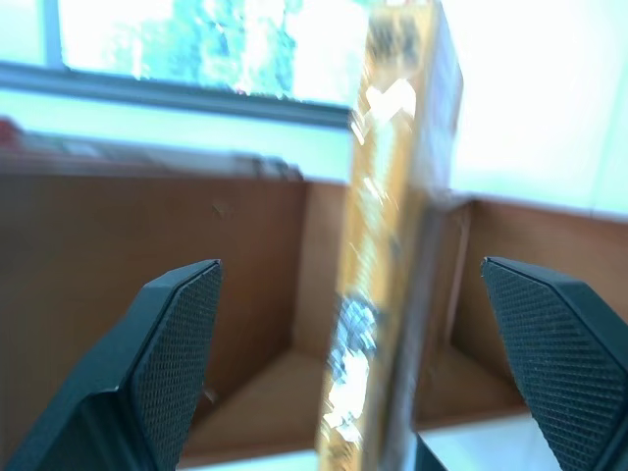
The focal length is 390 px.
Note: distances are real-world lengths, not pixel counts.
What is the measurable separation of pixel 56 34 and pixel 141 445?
3.285 ft

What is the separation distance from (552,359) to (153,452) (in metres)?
0.078

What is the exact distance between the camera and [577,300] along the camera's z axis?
0.073 metres

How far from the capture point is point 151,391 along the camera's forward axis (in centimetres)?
6.5

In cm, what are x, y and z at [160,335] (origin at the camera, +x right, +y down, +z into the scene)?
(-2.7, 1.7, 6.8)

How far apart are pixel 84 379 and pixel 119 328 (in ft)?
0.035

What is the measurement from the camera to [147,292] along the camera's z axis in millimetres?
78

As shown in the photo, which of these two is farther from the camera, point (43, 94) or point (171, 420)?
point (43, 94)

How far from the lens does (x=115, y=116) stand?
84.4cm

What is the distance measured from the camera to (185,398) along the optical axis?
8.1cm

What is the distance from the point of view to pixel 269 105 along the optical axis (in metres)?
0.869

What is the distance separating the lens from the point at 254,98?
2.850 ft

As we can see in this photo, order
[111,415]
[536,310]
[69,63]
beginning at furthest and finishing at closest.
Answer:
[69,63] → [536,310] → [111,415]

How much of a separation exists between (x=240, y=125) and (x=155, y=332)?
0.871 m

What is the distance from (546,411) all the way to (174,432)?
0.076 meters

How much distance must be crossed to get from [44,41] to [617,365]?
3.411ft

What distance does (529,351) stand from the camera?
3.36 inches

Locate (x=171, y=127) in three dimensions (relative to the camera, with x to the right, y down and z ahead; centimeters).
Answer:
(-32.3, -25.0, 86.9)

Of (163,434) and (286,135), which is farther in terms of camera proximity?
(286,135)

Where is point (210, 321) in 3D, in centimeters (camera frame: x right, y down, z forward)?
(-2.6, 2.1, 9.8)

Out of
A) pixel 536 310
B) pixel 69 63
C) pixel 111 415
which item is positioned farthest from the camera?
pixel 69 63

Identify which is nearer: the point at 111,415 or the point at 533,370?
the point at 111,415

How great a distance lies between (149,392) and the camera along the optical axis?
0.065 m
